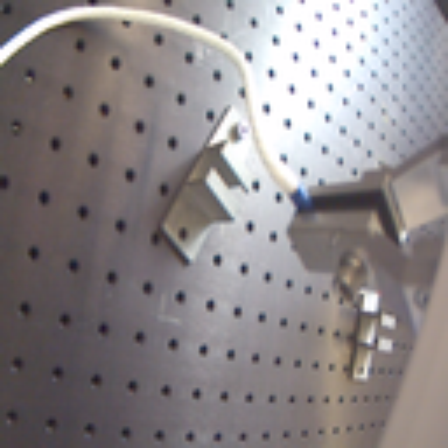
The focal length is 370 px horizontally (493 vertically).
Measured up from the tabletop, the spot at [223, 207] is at 2.8 cm.
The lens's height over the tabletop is 22.1 cm.
